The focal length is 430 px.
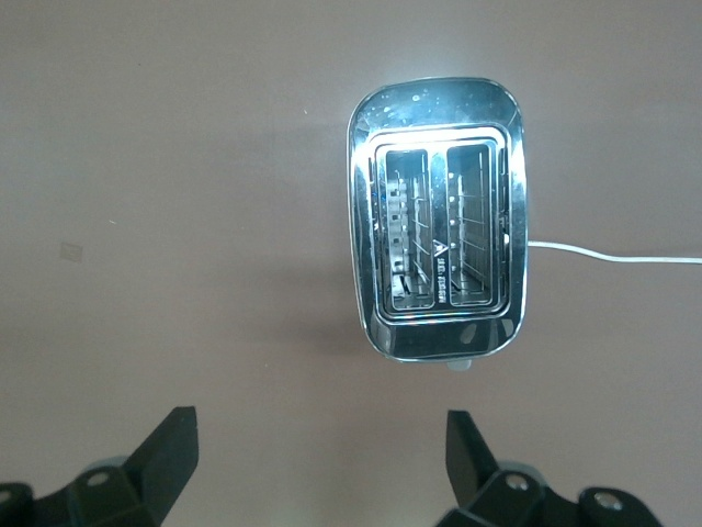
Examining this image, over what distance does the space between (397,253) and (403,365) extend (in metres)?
0.239

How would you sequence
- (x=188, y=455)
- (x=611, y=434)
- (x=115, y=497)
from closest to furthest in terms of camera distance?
1. (x=115, y=497)
2. (x=188, y=455)
3. (x=611, y=434)

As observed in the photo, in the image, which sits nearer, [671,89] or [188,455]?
[188,455]

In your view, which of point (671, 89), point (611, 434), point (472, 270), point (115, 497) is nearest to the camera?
point (115, 497)

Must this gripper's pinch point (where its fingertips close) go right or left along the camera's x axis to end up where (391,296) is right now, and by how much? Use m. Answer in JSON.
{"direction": "right", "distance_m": 0.044}

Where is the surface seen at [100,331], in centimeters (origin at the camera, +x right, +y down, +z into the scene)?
(-35.0, 9.1, 58.2)

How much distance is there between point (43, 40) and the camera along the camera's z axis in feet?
1.713

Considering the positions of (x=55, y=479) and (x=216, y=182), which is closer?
(x=216, y=182)

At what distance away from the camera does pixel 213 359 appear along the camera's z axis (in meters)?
0.587

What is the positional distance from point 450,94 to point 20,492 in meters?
0.354

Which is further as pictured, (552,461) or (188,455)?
(552,461)

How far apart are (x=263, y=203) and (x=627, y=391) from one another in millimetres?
559

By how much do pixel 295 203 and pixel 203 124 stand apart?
15.2cm

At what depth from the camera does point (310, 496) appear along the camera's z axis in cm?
62.1

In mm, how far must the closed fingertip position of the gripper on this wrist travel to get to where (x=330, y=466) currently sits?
505

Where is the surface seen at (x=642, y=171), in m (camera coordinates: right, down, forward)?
(0.366, -0.118, 0.533)

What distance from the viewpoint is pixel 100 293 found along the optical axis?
57.3 cm

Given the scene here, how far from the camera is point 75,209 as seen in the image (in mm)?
554

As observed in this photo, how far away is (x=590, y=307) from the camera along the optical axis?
1.850 feet

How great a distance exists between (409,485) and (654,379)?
0.373 m

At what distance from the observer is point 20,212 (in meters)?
0.555

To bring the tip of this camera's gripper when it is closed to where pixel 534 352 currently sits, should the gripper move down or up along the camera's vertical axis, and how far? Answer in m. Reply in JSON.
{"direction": "down", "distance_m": 0.060}

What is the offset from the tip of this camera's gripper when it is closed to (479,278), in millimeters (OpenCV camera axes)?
(136, -47, 258)

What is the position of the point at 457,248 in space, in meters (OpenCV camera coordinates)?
(0.113, -0.018, 0.462)

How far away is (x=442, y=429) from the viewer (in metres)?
0.599

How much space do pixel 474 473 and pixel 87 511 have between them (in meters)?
0.095

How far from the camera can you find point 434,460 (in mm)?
607
